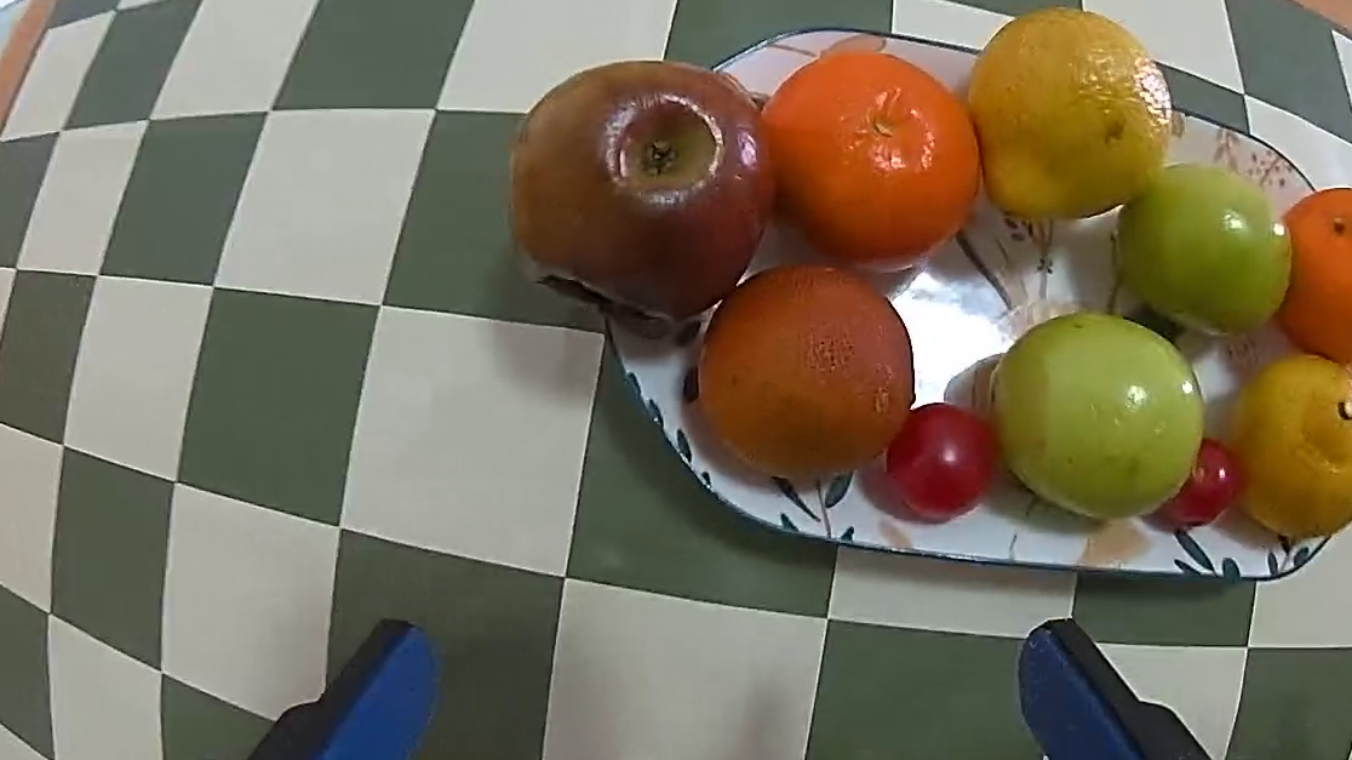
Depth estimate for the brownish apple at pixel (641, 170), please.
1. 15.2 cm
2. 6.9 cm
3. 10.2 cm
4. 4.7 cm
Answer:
1. 15.2 cm
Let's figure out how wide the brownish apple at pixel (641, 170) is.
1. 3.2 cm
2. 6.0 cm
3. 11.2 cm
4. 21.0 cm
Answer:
2. 6.0 cm
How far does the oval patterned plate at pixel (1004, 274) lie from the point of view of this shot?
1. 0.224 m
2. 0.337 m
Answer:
1. 0.224 m
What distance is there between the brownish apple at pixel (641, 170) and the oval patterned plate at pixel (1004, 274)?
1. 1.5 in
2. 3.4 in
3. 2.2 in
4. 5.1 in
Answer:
4. 5.1 in
